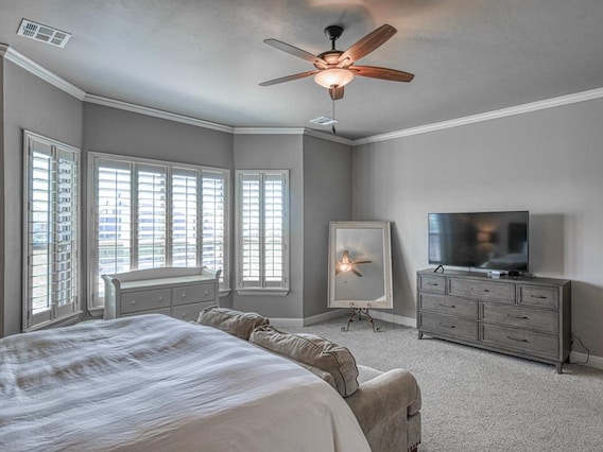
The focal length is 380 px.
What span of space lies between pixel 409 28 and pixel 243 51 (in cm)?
128

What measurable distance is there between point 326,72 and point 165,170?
284cm

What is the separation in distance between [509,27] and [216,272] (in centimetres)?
384

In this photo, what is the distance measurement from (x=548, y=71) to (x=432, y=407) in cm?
307

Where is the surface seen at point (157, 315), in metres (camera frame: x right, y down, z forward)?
(-1.00, 0.63, 2.65)

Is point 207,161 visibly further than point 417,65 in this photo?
Yes

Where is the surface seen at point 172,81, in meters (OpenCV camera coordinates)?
(-1.24, -1.40, 3.67)

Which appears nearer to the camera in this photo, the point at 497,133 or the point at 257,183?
the point at 497,133

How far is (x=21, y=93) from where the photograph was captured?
3245mm

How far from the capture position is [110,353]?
6.35 feet

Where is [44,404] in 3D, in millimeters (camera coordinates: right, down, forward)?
(-945, 657, 1410)

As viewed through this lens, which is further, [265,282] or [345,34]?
[265,282]

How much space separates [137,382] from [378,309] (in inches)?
179

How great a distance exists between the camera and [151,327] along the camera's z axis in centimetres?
237

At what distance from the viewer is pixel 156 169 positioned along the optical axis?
4.63 metres

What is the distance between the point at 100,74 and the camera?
3542 millimetres

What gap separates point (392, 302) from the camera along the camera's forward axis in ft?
17.4

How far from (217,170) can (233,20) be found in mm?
2811

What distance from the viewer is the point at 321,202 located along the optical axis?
224 inches

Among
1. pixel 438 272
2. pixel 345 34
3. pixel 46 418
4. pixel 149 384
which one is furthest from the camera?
pixel 438 272

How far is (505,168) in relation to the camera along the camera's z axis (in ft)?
14.6

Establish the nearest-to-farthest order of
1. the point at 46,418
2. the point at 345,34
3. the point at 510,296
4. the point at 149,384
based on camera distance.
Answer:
the point at 46,418 < the point at 149,384 < the point at 345,34 < the point at 510,296

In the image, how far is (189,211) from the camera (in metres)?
4.92
